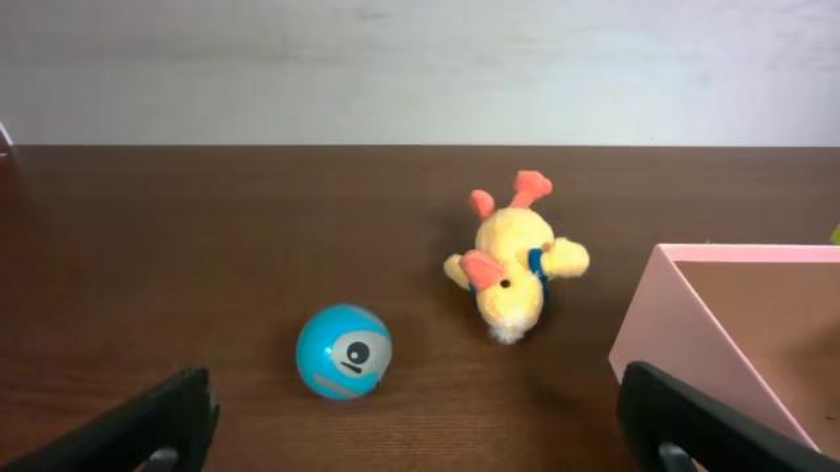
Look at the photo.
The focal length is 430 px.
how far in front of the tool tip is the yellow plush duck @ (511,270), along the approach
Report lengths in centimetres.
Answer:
Ignoring sideways offset, the yellow plush duck @ (511,270) is ahead of the fingertips along the gripper's axis by 19.9 cm.
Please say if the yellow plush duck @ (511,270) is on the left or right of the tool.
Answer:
Horizontally, the yellow plush duck @ (511,270) is offset from the gripper to the right.
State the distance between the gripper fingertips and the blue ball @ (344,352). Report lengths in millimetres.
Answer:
The Euclidean distance from the gripper fingertips to the blue ball @ (344,352) is 156 mm.
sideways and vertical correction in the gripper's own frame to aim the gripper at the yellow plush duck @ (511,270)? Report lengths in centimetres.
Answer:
Aligning the claw with the yellow plush duck @ (511,270) in the end effector's frame takes 6.6 cm right and 8.8 cm down.
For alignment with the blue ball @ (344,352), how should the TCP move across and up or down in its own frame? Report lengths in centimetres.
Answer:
The in-plane displacement from the gripper axis to the blue ball @ (344,352) amounts to 4.3 cm left and 9.3 cm down.
